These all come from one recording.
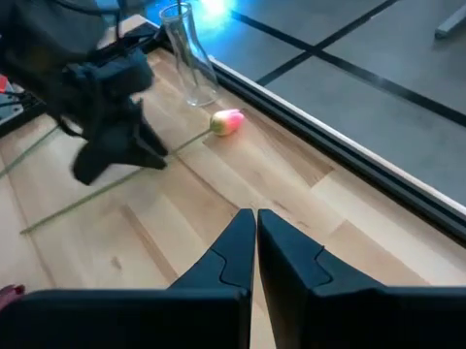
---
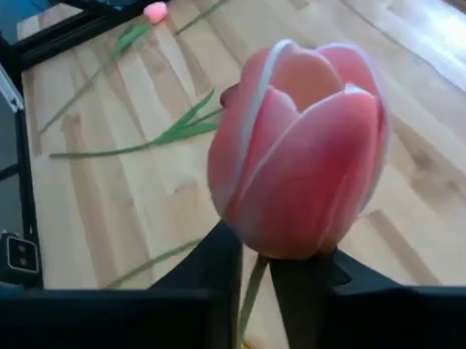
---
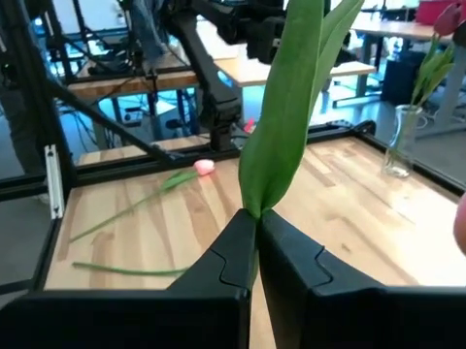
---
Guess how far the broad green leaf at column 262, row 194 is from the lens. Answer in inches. Approximately 4.2in.
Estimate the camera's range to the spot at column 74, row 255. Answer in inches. Approximately 20.0in.
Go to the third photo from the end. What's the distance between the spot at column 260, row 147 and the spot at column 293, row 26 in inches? Approximately 78.5in.
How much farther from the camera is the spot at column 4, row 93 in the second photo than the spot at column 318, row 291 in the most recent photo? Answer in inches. 19.8in.
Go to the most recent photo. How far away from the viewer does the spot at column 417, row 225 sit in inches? Approximately 21.0in.
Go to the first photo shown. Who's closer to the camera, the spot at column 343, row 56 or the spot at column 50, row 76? The spot at column 50, row 76.
